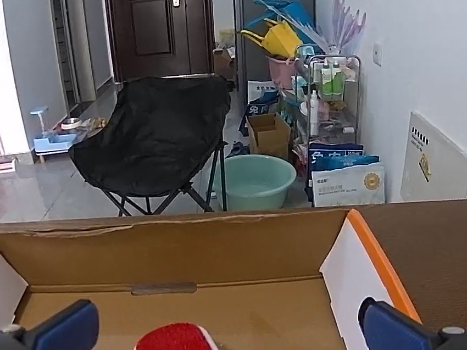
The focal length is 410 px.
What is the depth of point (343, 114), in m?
1.81
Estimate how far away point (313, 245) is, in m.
0.34
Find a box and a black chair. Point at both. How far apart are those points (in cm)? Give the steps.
Box: at (172, 248), depth ≈ 33.2 cm
Black chair: at (155, 141), depth ≈ 156.0 cm
Offset in the image plane ≈ 38.5 cm
Depth offset = 156.0 - 33.2 = 122.8 cm
Distance = √(offset in the image plane² + depth offset²) = √(38.5² + 122.8²) = 128.7 cm
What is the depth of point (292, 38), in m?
2.26
